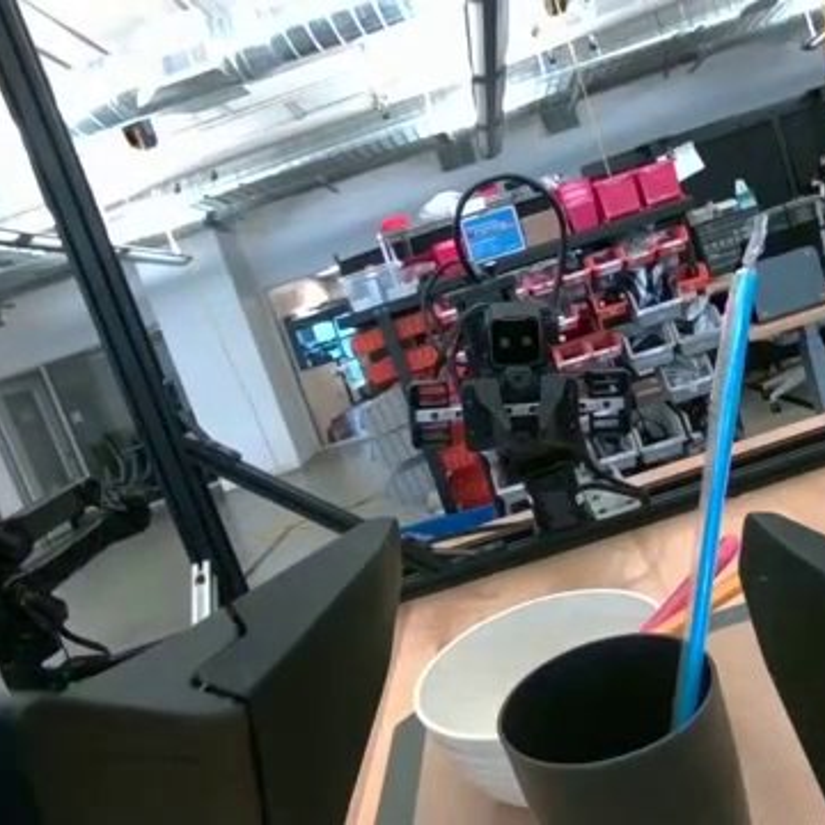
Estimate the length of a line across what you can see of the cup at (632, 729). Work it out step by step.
Actual size ≈ 7.9 cm
Edge pixels: (500, 729), (729, 729)
Apparent size = 729 − 500 = 229 px
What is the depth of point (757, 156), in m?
4.602
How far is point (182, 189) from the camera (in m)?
4.865
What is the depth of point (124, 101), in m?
3.604
